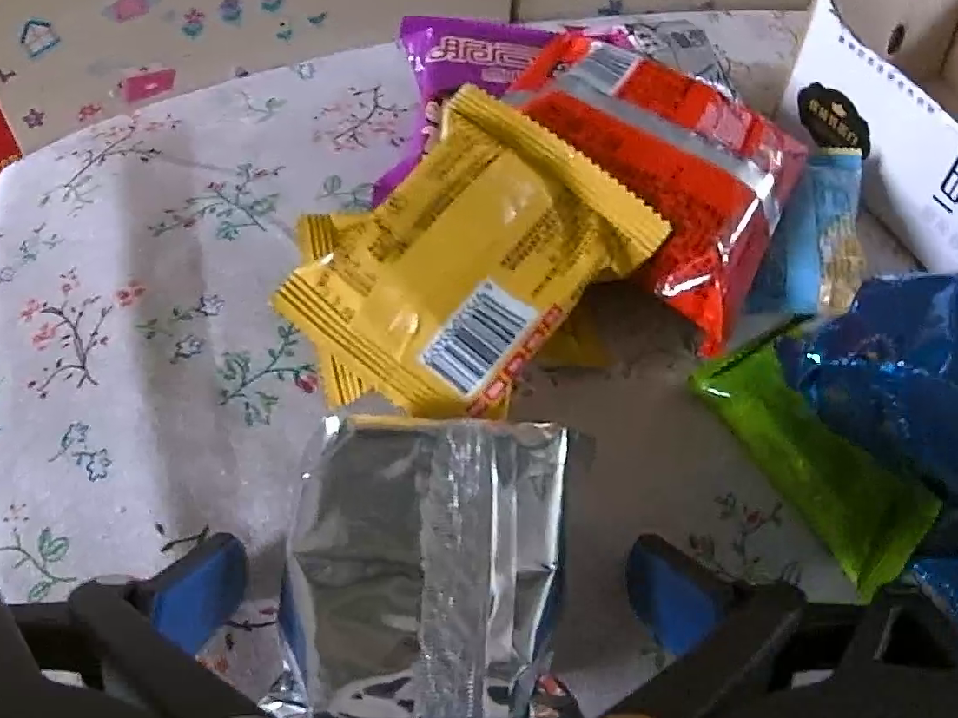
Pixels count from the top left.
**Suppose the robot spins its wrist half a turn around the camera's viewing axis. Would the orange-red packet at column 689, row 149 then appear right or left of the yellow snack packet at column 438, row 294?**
left

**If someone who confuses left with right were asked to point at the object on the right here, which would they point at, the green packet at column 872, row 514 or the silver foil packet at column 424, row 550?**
the silver foil packet

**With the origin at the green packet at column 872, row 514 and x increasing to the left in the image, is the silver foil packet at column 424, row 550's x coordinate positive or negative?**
positive

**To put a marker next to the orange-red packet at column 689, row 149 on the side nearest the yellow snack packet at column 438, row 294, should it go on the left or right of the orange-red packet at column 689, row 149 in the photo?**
left

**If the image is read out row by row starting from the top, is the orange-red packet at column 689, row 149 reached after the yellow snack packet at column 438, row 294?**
no

